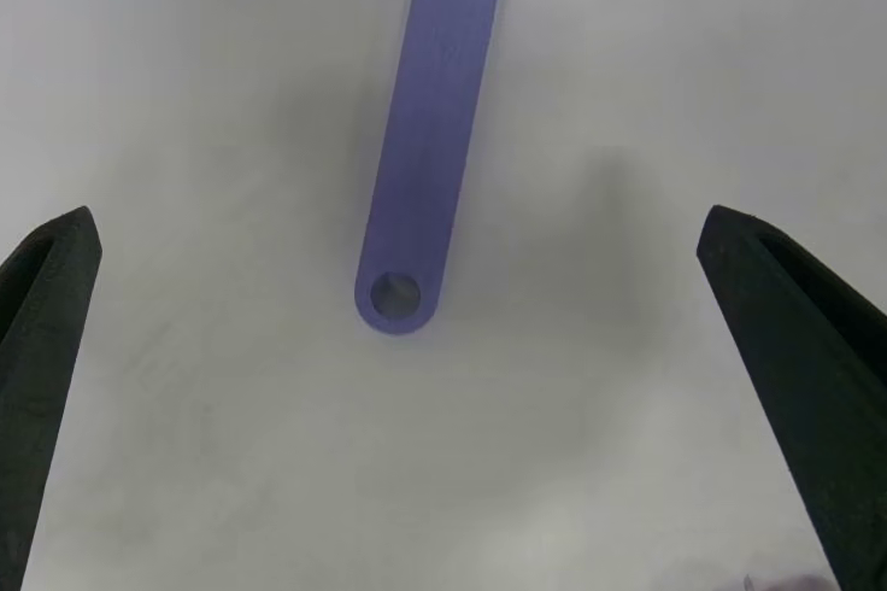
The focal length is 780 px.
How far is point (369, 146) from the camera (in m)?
0.171
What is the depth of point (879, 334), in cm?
8.9
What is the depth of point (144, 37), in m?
0.175
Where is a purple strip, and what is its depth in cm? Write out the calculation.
Location: (447, 31)
Endpoints: (388, 122), (469, 138)
Size in the image = sqrt((469 - 388)**2 + (138 - 122)**2) = 83 px
Physical size ~ 1.7 cm
Distance from the camera = focal length * physical size / size in the image = 780 * 1.7 / 83 = 16.0 cm
